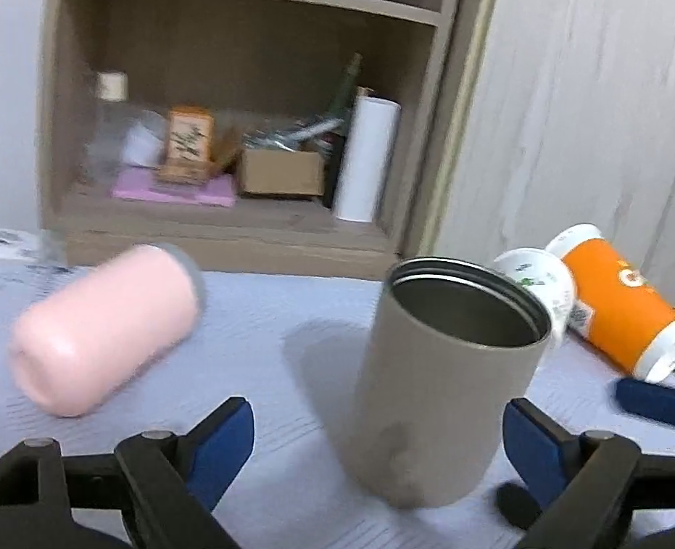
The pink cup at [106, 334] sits 25.0 centimeters from the camera.
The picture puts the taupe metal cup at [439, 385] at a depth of 20.7 centimeters.
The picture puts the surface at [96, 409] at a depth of 25.9 centimeters.
